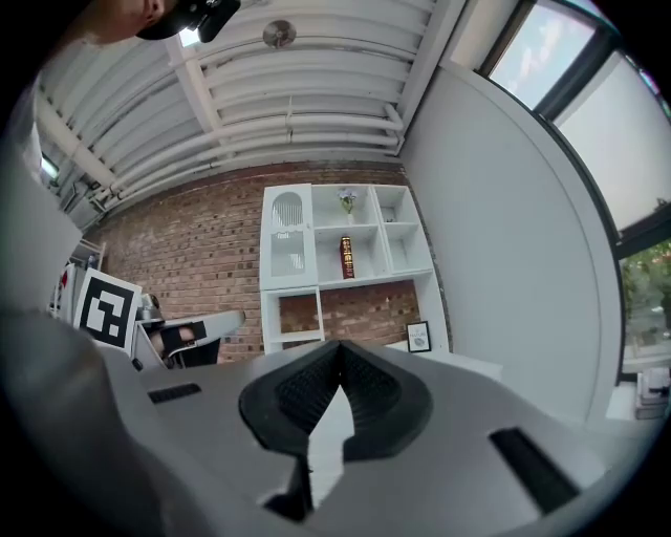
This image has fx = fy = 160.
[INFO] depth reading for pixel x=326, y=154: 1.389 m
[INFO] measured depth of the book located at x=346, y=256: 0.920 m
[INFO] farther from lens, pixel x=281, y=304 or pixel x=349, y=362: pixel x=281, y=304
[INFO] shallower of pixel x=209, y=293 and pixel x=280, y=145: pixel x=209, y=293
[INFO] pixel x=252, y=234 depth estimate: 1.147 m
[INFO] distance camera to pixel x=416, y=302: 1.134 m
